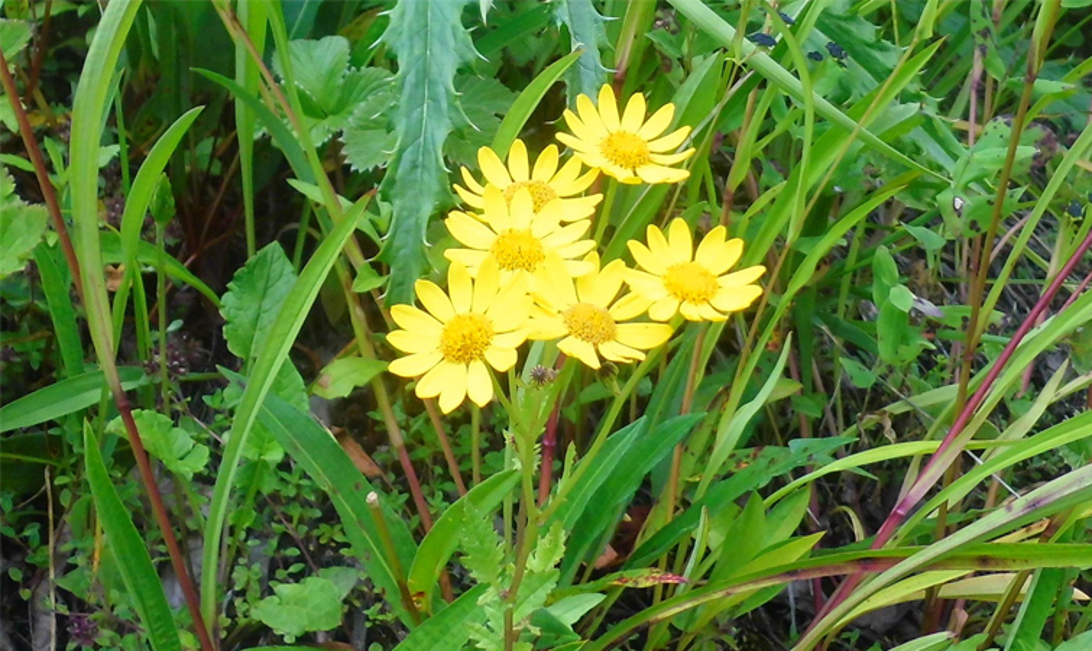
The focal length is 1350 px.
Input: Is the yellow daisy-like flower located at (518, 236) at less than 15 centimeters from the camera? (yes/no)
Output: no
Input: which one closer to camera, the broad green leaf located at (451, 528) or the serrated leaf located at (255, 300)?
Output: the broad green leaf
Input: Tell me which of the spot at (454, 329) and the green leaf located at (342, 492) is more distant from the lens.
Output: the green leaf located at (342, 492)
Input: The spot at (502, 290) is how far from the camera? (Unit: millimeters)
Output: 278 millimeters
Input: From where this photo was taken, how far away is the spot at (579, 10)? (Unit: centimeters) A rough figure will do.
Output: 36 centimeters
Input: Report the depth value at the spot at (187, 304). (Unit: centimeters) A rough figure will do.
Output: 44 centimeters
